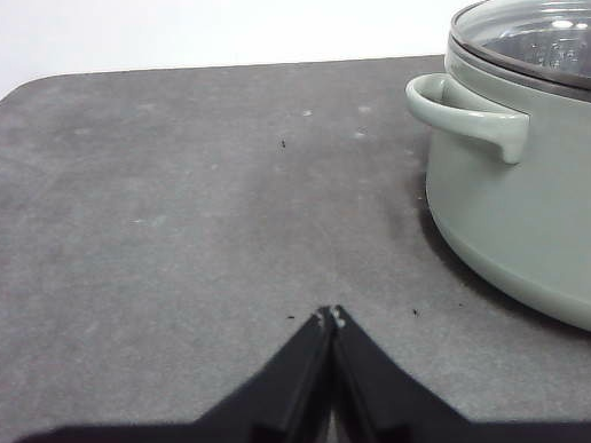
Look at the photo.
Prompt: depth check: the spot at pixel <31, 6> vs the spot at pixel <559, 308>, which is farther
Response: the spot at pixel <31, 6>

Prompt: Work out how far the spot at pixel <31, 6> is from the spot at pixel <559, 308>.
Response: 73.6 cm

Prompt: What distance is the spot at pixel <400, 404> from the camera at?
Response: 8.3 cm

